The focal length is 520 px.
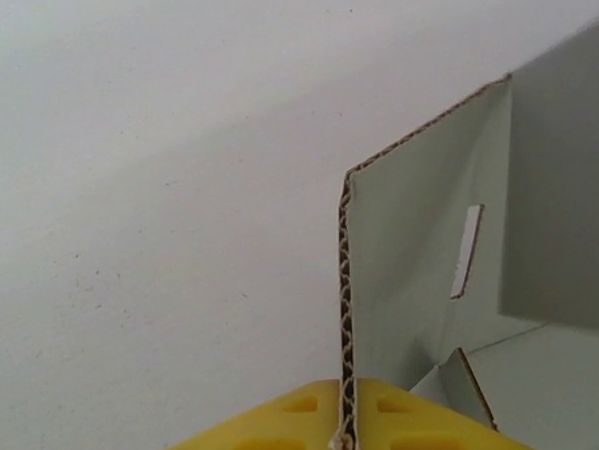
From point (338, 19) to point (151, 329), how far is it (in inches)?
6.25

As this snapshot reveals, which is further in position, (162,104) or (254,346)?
(162,104)

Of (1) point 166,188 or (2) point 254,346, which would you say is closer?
(2) point 254,346

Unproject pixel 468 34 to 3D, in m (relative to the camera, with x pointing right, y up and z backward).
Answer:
(0.081, 0.091, -0.242)

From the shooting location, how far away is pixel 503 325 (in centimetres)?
16.8

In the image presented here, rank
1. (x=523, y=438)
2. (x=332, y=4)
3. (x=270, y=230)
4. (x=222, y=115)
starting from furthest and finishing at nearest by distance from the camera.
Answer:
(x=332, y=4), (x=222, y=115), (x=270, y=230), (x=523, y=438)

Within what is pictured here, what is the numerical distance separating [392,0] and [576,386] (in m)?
0.18

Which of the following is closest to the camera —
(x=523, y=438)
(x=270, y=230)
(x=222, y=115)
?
(x=523, y=438)

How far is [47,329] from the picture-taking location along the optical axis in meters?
0.17

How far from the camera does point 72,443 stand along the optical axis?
155 mm

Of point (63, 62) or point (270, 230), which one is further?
point (63, 62)

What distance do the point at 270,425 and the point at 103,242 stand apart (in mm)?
126

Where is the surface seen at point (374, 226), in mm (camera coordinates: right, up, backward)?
(15, 0, -102)

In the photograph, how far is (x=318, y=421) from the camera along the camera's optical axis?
0.249 ft

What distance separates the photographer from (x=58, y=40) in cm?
22.0

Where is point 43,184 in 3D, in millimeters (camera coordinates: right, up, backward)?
(-91, 14, -190)

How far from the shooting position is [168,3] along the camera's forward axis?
234mm

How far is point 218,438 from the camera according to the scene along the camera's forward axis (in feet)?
0.24

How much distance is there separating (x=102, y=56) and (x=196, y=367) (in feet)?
0.44

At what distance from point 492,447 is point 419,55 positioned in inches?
7.86

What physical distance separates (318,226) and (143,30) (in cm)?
11.7

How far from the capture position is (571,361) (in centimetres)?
17.0

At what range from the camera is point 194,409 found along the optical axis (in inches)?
6.33
